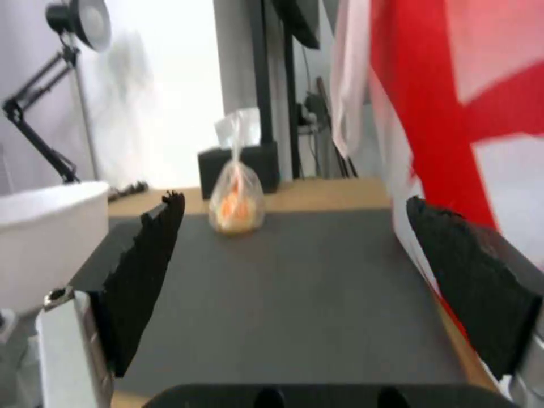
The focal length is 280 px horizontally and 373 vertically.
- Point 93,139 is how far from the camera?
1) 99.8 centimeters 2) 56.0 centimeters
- 1) 99.8 centimeters
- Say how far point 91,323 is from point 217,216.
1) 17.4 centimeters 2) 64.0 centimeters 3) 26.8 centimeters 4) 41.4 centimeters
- 4) 41.4 centimeters
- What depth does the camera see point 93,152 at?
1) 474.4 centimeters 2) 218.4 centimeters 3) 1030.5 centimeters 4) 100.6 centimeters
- 4) 100.6 centimeters
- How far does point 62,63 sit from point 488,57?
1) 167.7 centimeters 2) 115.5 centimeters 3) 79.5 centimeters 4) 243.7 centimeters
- 2) 115.5 centimeters
